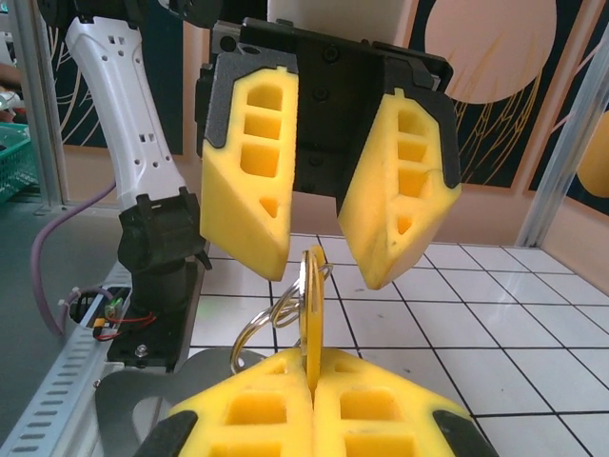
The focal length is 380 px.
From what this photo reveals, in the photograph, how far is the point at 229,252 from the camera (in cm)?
11.1

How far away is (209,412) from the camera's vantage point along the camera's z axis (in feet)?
0.21

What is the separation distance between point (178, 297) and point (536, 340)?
1.591 ft

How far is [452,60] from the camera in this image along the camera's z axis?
27.47 inches

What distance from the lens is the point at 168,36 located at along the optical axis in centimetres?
61.8

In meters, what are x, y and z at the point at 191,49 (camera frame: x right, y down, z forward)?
(-0.190, -0.308, 0.630)

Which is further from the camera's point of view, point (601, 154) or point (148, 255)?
point (601, 154)

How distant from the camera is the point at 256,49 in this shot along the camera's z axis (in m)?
0.13

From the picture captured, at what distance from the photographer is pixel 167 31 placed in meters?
0.61

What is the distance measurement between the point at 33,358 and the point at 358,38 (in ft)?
1.41

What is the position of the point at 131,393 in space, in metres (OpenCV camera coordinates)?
(-0.166, 0.155, 0.360)

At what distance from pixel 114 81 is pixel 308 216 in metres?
0.46

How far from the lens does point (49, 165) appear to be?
0.66 m

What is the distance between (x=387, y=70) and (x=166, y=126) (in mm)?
628

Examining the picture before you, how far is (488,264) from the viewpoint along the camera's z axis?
71.4 centimetres

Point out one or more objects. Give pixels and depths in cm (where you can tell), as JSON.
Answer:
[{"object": "silvery keyring", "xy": [276, 314]}, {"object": "small brass-gold key", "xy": [312, 305], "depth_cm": 7.6}]

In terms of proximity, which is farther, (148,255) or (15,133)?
(15,133)
